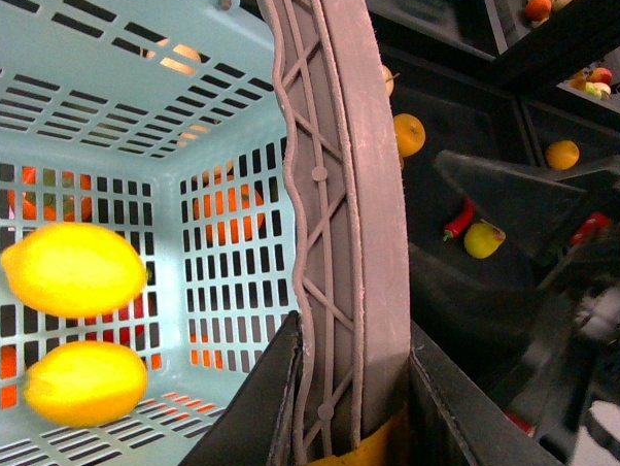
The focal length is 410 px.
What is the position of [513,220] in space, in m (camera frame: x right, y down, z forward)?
(0.102, -0.006, 0.204)

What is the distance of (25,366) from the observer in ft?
0.912

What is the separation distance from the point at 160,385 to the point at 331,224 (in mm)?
307

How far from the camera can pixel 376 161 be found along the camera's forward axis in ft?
0.265

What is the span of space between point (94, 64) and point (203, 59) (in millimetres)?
64

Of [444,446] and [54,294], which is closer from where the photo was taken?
[444,446]

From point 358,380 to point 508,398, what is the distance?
6.8 centimetres

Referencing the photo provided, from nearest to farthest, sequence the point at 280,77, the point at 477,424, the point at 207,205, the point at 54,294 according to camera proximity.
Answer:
the point at 477,424
the point at 280,77
the point at 54,294
the point at 207,205

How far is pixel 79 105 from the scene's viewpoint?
27.0 centimetres

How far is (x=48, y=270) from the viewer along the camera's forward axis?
25.1cm

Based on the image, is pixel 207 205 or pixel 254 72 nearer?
pixel 254 72

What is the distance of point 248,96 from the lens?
287 mm

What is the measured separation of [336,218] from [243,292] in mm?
252

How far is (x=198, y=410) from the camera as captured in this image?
29.9 centimetres

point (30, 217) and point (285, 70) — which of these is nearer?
point (285, 70)

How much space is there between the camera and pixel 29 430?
0.858 feet

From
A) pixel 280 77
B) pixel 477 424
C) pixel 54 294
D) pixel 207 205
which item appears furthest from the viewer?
pixel 207 205

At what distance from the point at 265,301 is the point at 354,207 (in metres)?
0.244

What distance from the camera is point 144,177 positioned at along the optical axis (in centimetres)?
37.1

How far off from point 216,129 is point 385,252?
0.278 metres

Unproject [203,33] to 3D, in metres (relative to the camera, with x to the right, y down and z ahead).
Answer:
(-0.057, -0.106, 0.217)

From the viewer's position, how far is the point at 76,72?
237 millimetres

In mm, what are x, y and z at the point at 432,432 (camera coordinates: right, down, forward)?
(22, 36, 74)
